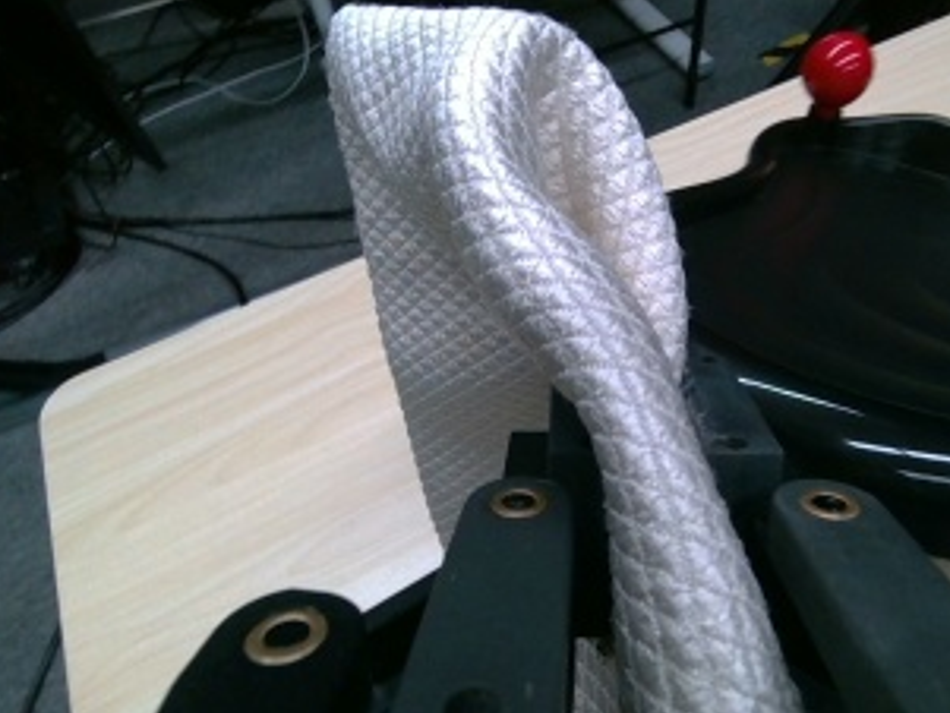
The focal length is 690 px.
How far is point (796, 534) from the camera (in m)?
0.070
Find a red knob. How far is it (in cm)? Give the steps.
Position in the image: (837, 61)
Edge pixels: (837, 33), (837, 115)
Size in pixels = 115 - 33 = 82 px
Physical size: about 3.4 cm
Distance from the camera = focal length * physical size / size in pixels = 690 * 3.4 / 82 = 28.6 cm
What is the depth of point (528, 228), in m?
0.082
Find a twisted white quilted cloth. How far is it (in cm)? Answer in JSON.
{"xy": [512, 206], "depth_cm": 8.3}
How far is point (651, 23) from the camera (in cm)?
168.0
